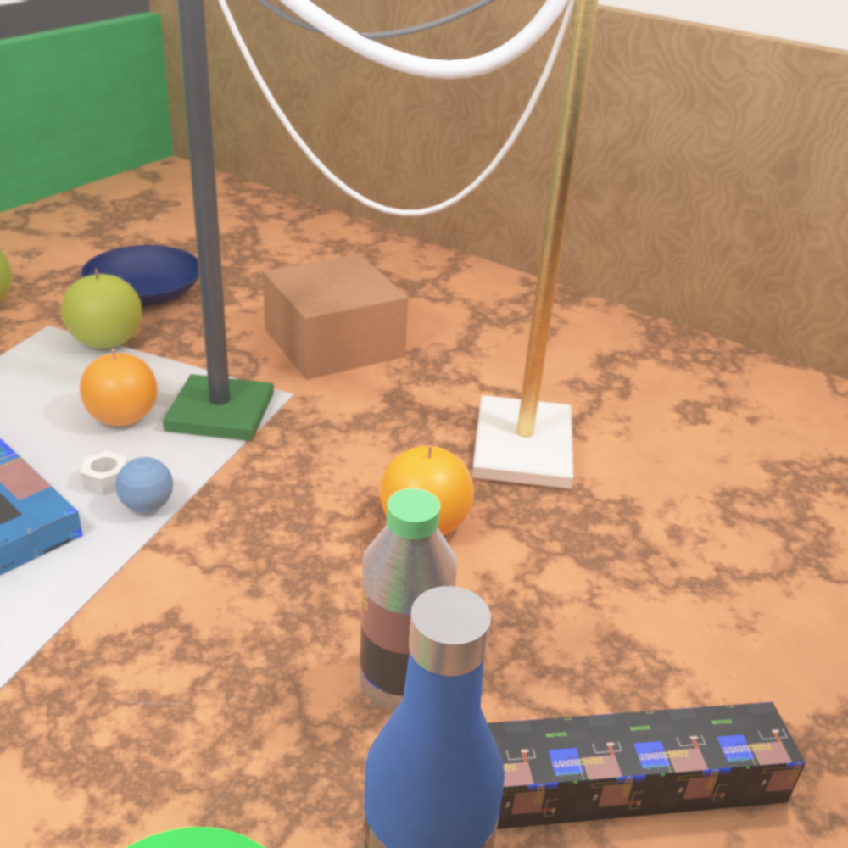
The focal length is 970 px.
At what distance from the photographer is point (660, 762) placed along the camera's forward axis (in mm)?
543

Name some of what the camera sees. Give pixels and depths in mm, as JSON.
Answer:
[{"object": "bottle", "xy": [437, 737], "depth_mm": 380}, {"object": "nut", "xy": [102, 472], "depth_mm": 760}]

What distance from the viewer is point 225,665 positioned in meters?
0.63

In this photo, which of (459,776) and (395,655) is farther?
(395,655)

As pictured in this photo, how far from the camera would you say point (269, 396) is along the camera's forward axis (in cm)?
87.7

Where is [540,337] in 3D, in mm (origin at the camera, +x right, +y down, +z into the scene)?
(94, -70, 781)

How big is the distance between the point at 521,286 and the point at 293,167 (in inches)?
14.83

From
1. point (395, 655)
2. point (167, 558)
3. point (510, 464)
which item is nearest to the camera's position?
point (395, 655)

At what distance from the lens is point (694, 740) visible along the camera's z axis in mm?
557

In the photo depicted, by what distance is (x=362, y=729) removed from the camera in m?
0.60

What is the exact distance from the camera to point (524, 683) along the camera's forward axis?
0.64 meters

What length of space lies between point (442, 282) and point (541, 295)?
0.37m

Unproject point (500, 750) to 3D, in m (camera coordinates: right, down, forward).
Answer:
(0.043, 0.184, 0.544)

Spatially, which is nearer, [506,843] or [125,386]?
[506,843]

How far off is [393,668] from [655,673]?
0.607ft

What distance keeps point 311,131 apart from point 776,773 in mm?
962

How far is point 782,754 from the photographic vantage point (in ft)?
1.81

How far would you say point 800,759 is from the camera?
551mm
